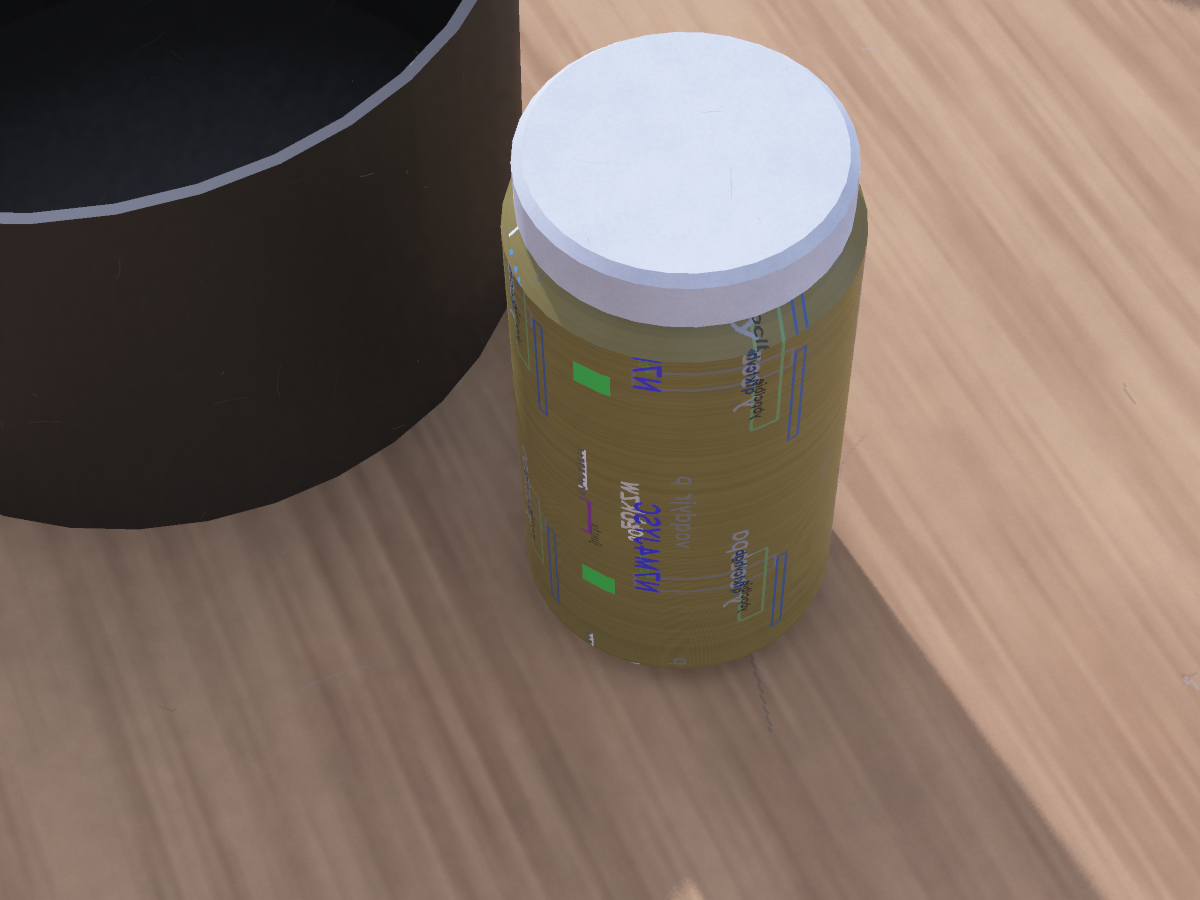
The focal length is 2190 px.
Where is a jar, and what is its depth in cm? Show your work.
Pixel: (682, 341)
Endpoints: (511, 350), (853, 350)
Size in pixels = 853 − 511 = 342 px
Real size ≈ 6.9 cm
Distance = focal length × real size ÷ size in pixels = 2190 × 6.9 ÷ 342 = 44.2 cm
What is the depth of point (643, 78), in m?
0.425
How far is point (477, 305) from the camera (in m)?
0.547
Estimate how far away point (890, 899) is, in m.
0.474
